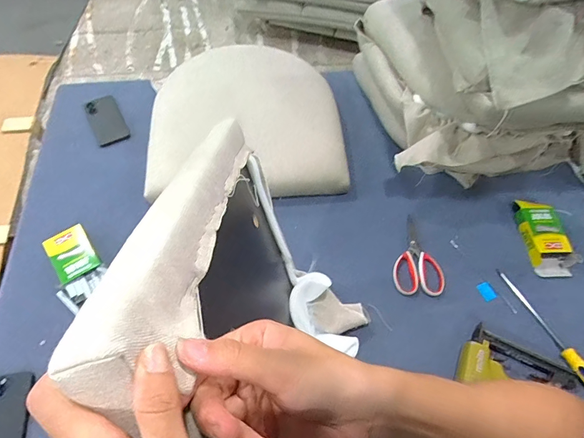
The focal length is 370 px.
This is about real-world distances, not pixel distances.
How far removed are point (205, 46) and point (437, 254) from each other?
81.24 inches

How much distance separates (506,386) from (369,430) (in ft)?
0.509

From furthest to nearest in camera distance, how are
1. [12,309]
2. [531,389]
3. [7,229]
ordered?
[7,229], [12,309], [531,389]

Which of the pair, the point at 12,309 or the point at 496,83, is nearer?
the point at 496,83

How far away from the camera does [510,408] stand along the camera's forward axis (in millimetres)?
292

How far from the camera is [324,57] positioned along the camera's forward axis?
2.192 meters

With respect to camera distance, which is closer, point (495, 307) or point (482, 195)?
point (495, 307)

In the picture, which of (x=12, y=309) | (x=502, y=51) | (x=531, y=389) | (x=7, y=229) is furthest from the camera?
(x=7, y=229)

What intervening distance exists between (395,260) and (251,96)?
1.604 ft

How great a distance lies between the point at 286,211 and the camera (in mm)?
810

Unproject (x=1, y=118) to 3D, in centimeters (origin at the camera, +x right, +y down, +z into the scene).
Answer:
(-73.2, -25.3, 92.4)

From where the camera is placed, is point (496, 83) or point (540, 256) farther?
point (540, 256)

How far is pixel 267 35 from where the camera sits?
7.856 ft

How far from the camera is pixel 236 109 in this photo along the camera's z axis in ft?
2.735

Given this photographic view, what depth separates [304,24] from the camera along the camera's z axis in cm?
204.8

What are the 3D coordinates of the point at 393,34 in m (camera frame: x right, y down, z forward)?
(0.232, -0.423, 0.838)

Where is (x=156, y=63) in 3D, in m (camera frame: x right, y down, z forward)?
(-0.785, -0.901, 2.130)

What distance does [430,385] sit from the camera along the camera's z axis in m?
0.269

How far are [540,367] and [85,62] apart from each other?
2.490m

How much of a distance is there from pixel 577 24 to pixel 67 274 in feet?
3.119

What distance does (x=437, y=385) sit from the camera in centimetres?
27.4

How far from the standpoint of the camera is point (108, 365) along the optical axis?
0.175m

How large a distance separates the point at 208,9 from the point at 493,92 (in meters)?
2.326
